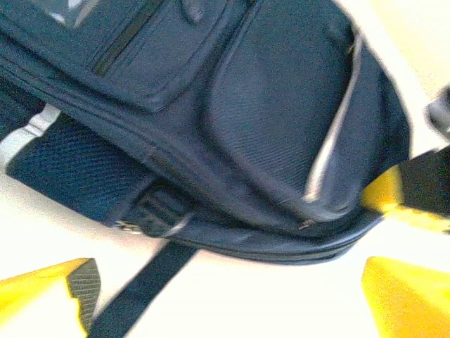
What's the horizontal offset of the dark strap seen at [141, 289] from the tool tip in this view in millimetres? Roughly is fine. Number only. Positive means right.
-68
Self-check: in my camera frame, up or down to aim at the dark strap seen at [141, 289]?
down
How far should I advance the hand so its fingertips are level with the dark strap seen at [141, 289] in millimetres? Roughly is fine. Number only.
81
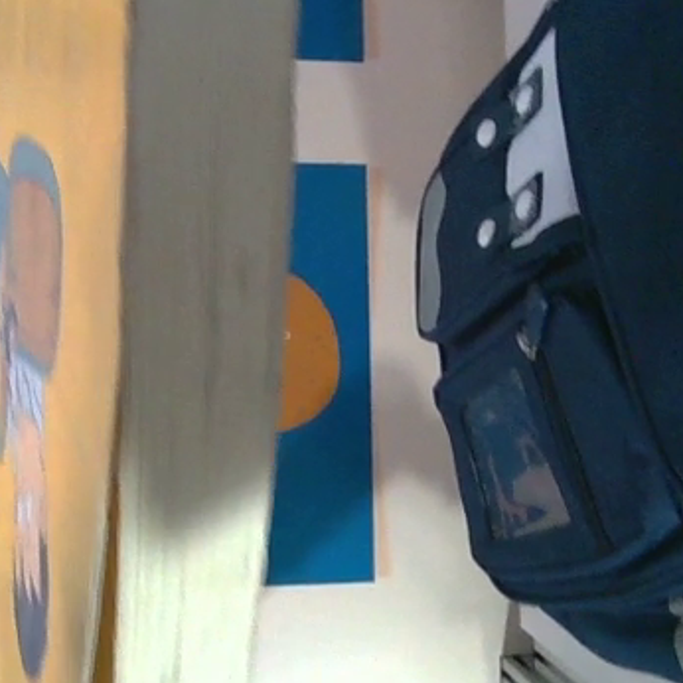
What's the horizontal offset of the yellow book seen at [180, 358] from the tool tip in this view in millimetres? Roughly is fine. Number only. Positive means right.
-15
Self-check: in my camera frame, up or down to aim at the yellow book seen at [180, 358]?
up
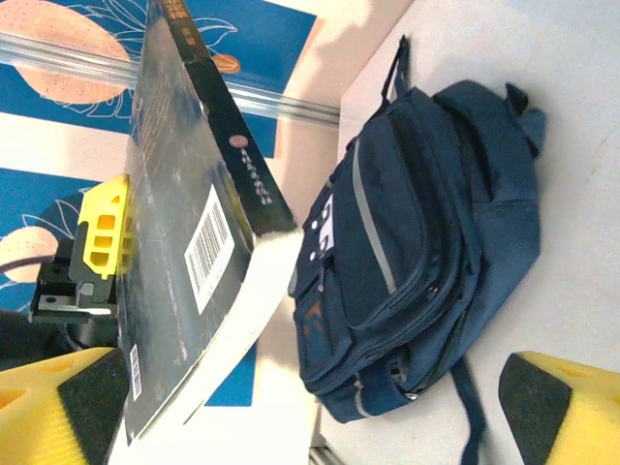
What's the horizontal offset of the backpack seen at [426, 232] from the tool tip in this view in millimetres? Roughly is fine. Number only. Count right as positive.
102
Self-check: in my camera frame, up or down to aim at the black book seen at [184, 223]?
up
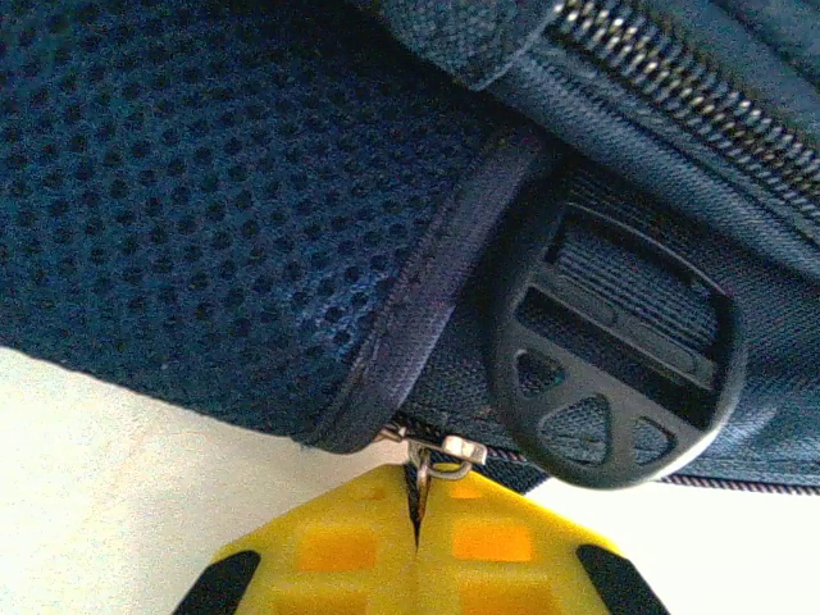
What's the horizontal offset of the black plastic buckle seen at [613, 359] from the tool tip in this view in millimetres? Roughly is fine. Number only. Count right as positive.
30
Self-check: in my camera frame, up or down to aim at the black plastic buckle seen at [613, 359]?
up
